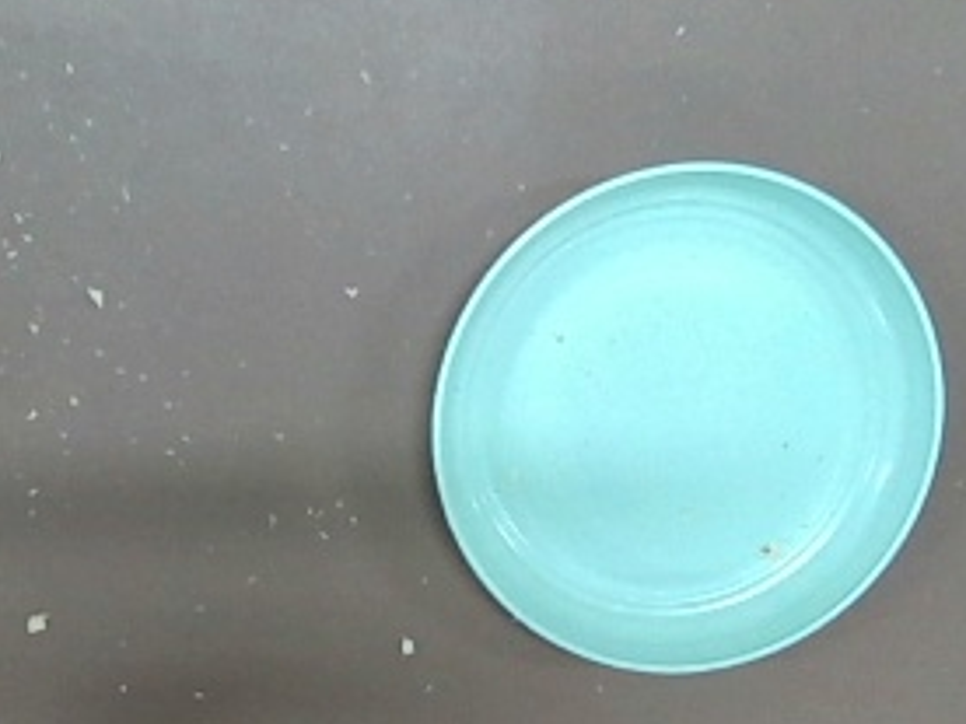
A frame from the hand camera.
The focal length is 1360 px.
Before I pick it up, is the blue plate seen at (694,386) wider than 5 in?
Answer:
yes
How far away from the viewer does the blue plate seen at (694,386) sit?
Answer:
Close to 0.536 m.
